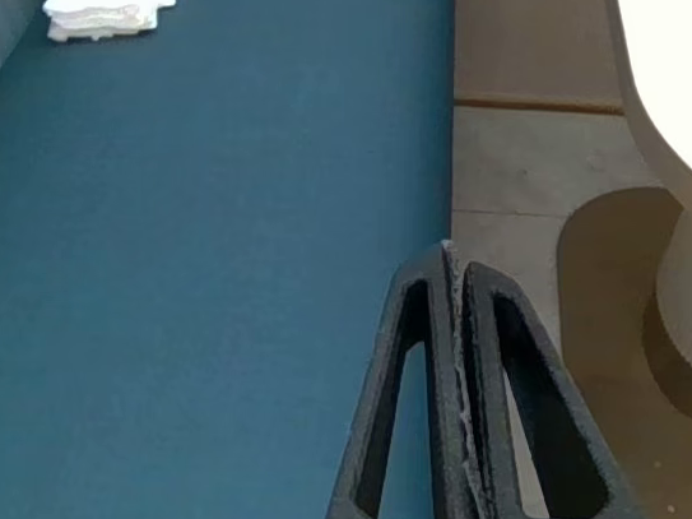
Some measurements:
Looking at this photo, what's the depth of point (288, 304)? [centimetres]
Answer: 72 cm
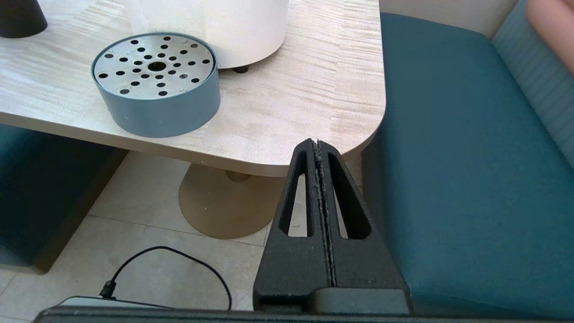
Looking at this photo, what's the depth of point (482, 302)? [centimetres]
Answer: 54 cm
